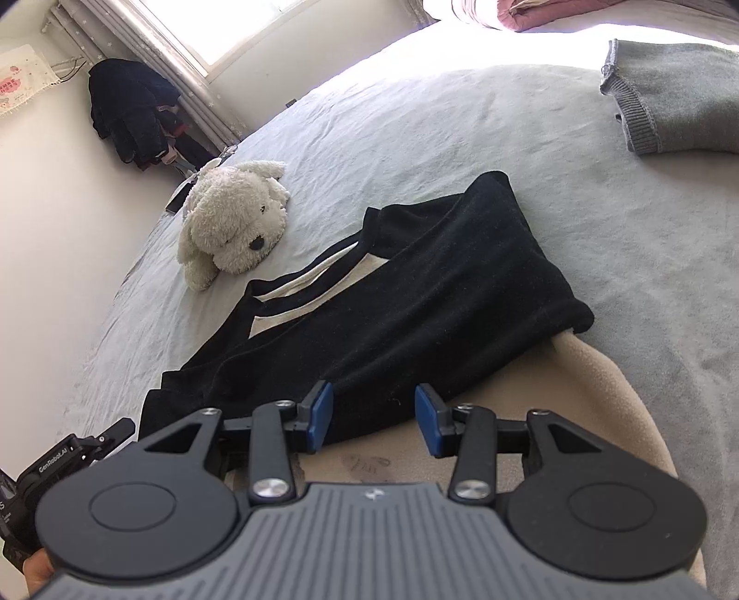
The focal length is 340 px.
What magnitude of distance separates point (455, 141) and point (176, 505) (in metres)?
0.386

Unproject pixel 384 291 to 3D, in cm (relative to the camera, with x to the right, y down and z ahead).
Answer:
(0.9, -1.1, 24.3)

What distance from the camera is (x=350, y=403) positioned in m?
0.195

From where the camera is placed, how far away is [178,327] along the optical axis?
1.492 feet

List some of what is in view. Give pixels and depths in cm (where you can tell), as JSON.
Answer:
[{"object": "white plush dog", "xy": [236, 217], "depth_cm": 38.4}, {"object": "grey bed sheet", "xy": [416, 120], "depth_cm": 43.1}, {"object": "folded grey sweater", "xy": [679, 93]}]

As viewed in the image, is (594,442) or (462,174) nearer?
(594,442)

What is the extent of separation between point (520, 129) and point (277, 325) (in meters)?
0.302

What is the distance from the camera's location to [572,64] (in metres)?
0.315

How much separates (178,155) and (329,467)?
8.630ft

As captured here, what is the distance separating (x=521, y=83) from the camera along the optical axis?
348mm

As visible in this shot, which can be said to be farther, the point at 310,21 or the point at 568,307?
the point at 310,21

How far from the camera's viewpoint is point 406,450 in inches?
6.84

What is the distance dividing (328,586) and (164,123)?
2.582 metres

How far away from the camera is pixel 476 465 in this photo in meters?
0.064

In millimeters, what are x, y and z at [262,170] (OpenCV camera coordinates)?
(-145, -181, 414)

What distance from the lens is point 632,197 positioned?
0.595ft

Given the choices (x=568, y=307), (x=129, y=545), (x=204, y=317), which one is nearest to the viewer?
(x=129, y=545)

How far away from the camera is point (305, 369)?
0.226 meters
